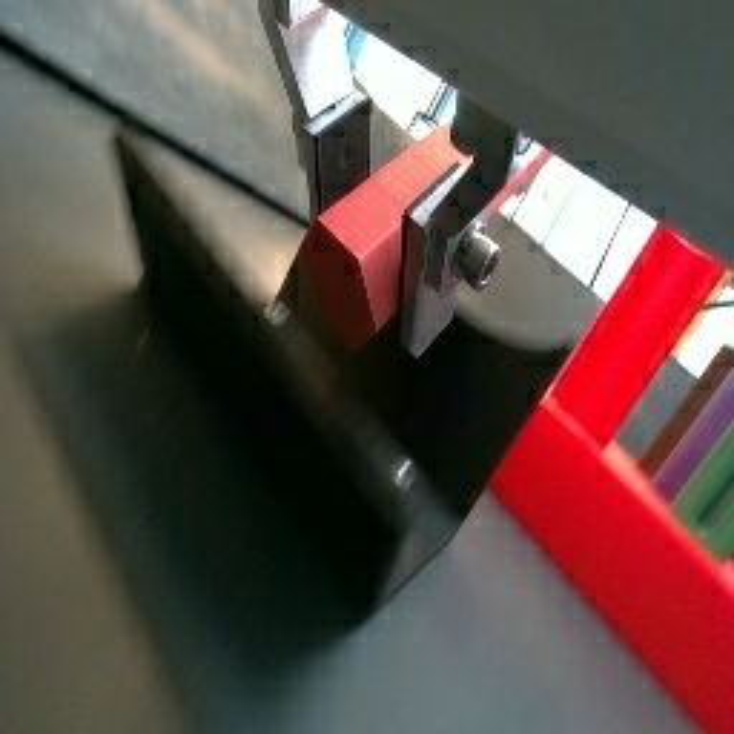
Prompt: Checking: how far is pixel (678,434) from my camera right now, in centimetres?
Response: 35.5 centimetres

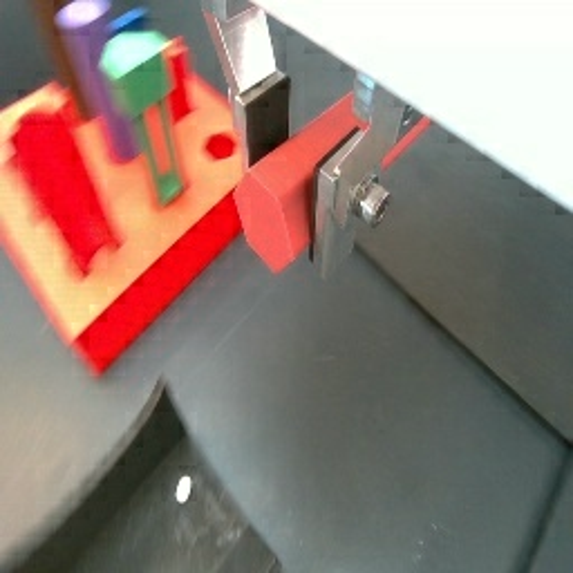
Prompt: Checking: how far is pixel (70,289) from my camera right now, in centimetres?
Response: 27.5 centimetres

